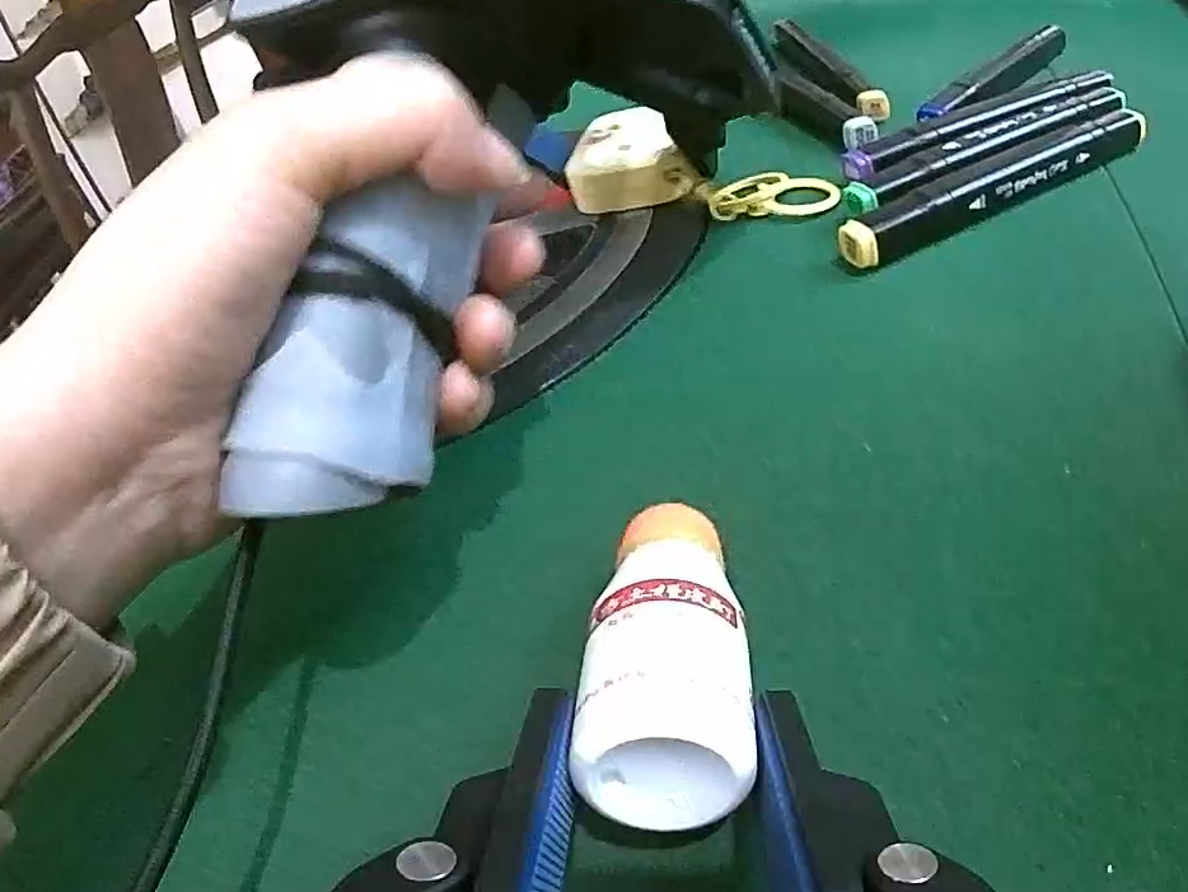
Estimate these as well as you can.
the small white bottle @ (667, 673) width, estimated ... 0.025 metres
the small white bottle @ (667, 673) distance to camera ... 0.108 metres
